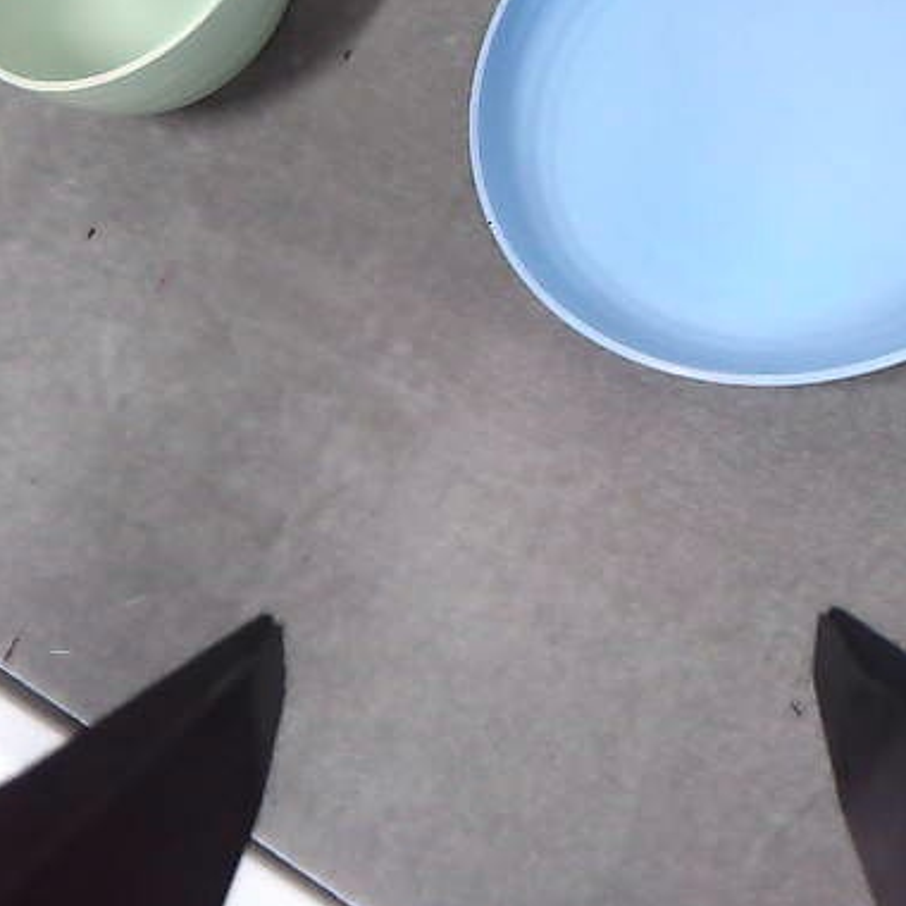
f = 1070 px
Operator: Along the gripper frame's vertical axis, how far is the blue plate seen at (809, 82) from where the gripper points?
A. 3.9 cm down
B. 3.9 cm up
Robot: B
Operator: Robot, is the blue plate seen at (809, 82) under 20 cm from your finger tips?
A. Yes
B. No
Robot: B
